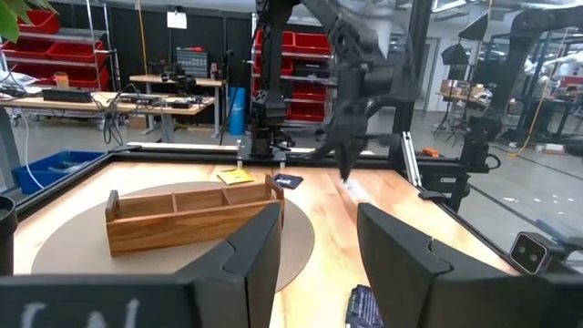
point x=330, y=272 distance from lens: 0.38 meters
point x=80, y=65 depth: 3.86 meters
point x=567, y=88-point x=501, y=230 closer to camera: point x=501, y=230
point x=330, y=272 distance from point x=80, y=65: 4.75 meters
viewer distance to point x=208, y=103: 2.11 meters
